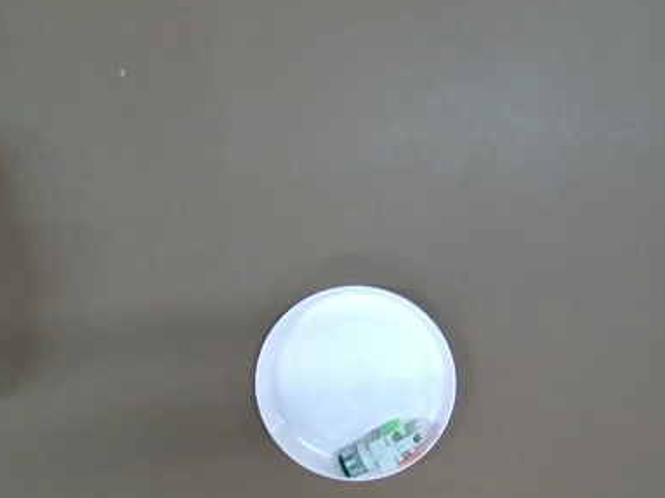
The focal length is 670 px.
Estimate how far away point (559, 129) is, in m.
0.60
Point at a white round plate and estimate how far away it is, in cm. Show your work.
Position in the image: (355, 360)
Opposite edges: (256, 384), (455, 384)
Size in pixels = 455 - 256 = 199 px
Physical size ≈ 18.6 cm
Distance from the camera = focal length × physical size / size in pixels = 670 × 18.6 / 199 = 62.6 cm
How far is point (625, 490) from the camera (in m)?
0.65
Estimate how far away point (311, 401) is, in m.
0.64
